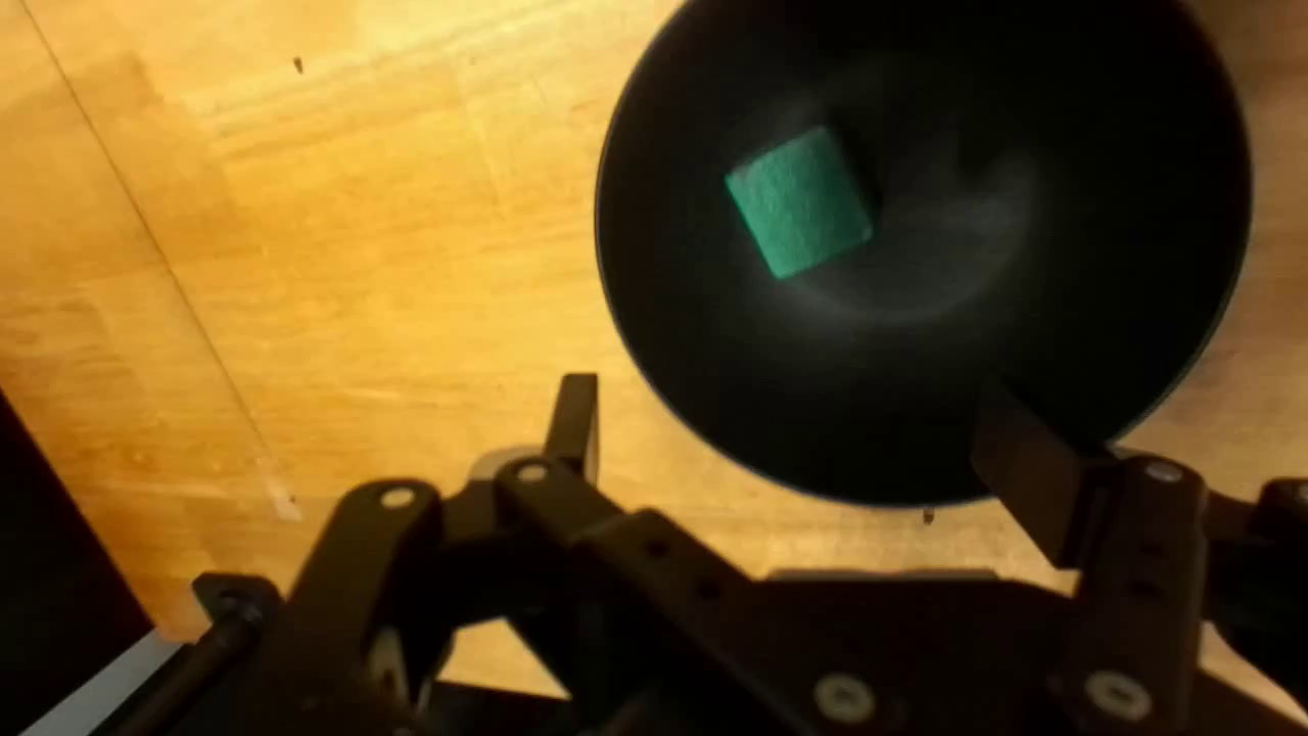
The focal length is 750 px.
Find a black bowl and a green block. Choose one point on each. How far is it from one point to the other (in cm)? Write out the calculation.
Black bowl: pixel (1103, 235), depth ≈ 23.5 cm
Green block: pixel (800, 202), depth ≈ 26.5 cm
Offset in the image plane ≈ 9.1 cm
Depth offset = 26.5 - 23.5 = 3.0 cm
Distance = √(offset in the image plane² + depth offset²) = √(9.1² + 3.0²) = 9.6 cm
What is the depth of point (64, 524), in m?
0.582
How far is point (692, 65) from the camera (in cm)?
24.1
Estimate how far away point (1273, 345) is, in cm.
26.0
